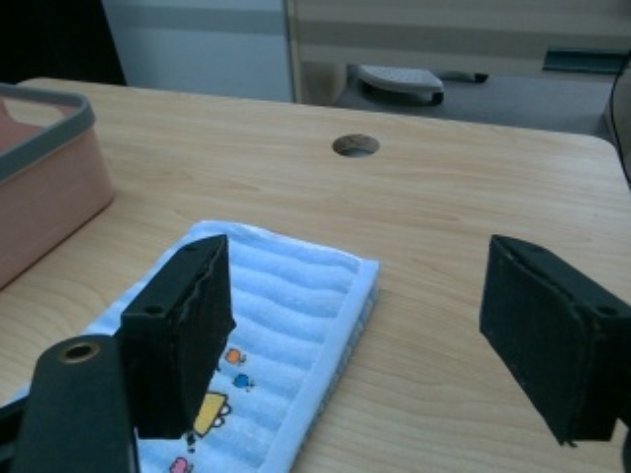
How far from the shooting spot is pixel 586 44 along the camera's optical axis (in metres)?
1.154

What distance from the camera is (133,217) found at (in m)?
0.371

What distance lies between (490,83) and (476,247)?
1.959 meters

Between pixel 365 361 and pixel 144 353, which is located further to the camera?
pixel 365 361

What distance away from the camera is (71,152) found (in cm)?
33.2

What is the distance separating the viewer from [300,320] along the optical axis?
25.8 cm

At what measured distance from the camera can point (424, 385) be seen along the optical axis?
9.28 inches

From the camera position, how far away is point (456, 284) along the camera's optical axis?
291mm

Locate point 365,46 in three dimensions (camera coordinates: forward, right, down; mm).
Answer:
(1380, 163, -616)

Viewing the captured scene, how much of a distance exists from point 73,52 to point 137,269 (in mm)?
1404

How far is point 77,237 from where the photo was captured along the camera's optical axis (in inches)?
13.89

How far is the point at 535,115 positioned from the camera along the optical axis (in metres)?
1.724

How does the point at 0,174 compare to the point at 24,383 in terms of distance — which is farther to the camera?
the point at 0,174

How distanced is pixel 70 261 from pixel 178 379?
311mm

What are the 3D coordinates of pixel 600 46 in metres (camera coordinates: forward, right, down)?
(1.143, 0.773, -0.517)

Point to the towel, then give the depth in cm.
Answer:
(288, 296), 27.1 cm

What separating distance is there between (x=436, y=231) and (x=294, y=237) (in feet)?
0.365

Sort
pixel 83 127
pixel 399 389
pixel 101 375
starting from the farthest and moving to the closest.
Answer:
pixel 83 127
pixel 399 389
pixel 101 375
